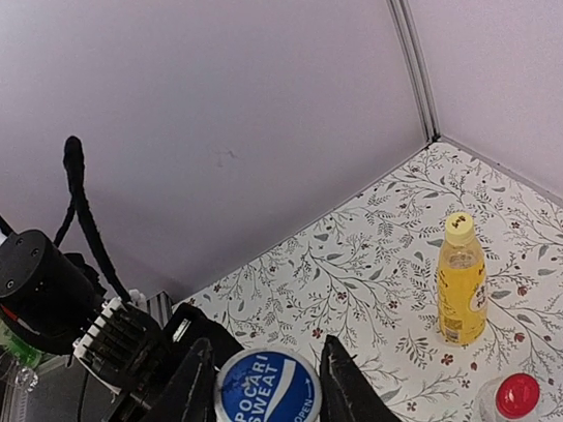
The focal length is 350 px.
Operator: Should the camera swing right or left to carry the yellow bottle near (461,288) away from the centre of the view?
1. right
2. left
Robot: 2
Operator: Would light from a torch held at the blue-white cap near (269,391) have to travel right or left across the picture to reach the yellow bottle near (461,288)?
1. left
2. right
Robot: 2
Operator: Moving at the same steady speed straight from the camera, which could the gripper reach first, the yellow bottle near (461,288) or the blue-white cap near (269,391)?
1. the blue-white cap
2. the yellow bottle
Robot: 1
Operator: Flicking between left and right images of a stereo camera here, which would appear to jump more: the yellow bottle near (461,288) or the blue-white cap near (269,391)?
1. the blue-white cap
2. the yellow bottle
Robot: 1
